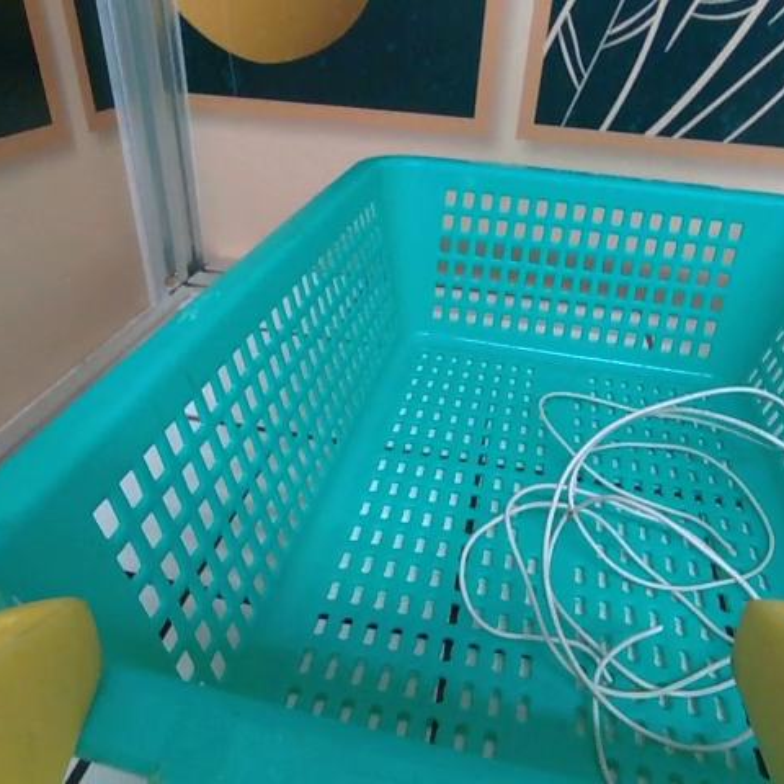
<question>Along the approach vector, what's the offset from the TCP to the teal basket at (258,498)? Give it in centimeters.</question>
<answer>11.2 cm</answer>
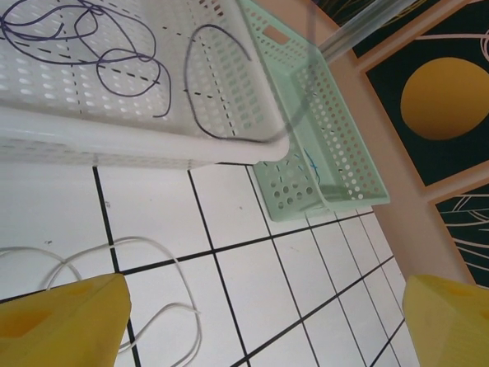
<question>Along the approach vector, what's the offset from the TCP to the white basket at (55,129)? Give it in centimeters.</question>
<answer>6.7 cm</answer>
